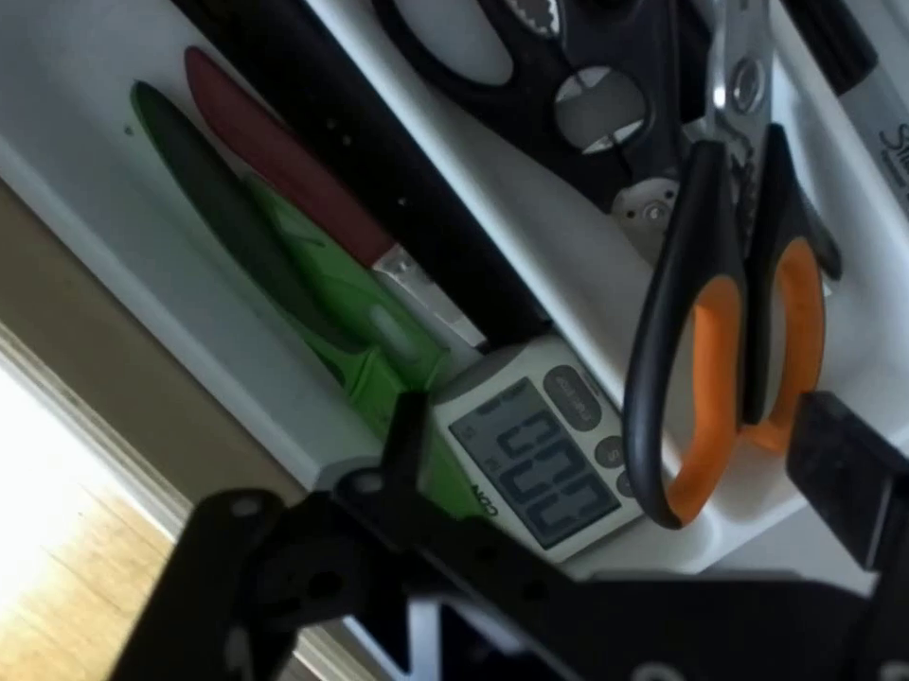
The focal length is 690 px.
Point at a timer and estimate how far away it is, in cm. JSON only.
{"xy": [532, 462], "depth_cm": 25.1}
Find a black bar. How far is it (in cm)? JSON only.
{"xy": [397, 189], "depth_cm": 22.3}
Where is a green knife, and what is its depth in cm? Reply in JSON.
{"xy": [339, 304], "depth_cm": 24.0}
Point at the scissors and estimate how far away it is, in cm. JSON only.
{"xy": [707, 369], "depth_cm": 20.1}
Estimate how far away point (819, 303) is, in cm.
22.1
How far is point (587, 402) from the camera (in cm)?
24.0
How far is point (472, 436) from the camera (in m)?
0.247
